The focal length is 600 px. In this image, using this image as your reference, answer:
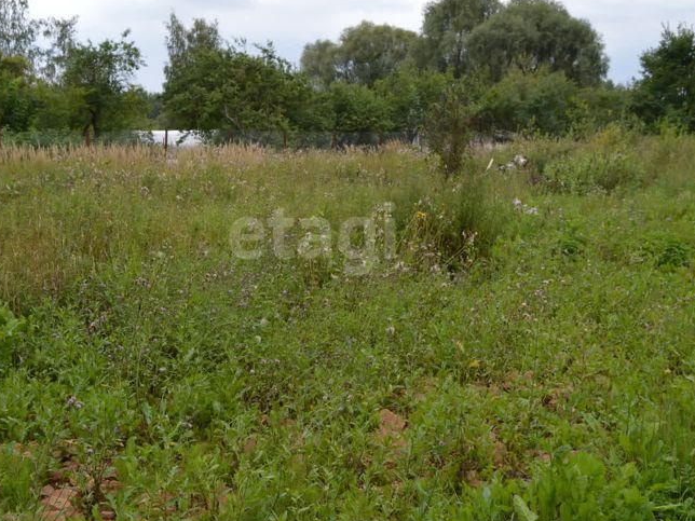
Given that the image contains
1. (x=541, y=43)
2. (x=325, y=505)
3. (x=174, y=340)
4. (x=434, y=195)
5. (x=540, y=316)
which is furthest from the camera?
(x=541, y=43)

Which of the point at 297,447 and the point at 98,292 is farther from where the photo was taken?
the point at 98,292

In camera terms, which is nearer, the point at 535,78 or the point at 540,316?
the point at 540,316

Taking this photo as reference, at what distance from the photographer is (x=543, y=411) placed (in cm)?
290

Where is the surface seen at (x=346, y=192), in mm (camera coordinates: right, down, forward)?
(-14, -842, 7438)

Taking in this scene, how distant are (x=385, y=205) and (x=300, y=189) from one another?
211 centimetres

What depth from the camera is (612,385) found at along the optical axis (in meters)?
3.17

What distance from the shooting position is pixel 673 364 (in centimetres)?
358

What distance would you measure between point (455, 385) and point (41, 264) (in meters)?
2.84

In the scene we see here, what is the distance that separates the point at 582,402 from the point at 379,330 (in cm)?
126

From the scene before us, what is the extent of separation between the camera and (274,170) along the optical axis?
9644 millimetres

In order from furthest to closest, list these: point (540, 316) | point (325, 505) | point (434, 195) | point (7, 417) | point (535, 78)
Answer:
point (535, 78), point (434, 195), point (540, 316), point (7, 417), point (325, 505)

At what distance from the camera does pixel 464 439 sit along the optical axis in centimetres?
270

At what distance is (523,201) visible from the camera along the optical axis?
802 cm

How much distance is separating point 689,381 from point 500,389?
0.92 meters

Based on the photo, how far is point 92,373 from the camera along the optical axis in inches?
118

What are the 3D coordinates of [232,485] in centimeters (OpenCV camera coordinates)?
(-46, 90, 243)

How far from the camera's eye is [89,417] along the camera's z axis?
2612 millimetres

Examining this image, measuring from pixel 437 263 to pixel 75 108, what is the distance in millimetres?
21202

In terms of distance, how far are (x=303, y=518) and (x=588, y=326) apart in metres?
2.60

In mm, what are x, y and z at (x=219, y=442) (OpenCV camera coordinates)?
(-571, 810, 2689)

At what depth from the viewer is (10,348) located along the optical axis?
318 cm

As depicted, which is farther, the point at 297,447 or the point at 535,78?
the point at 535,78
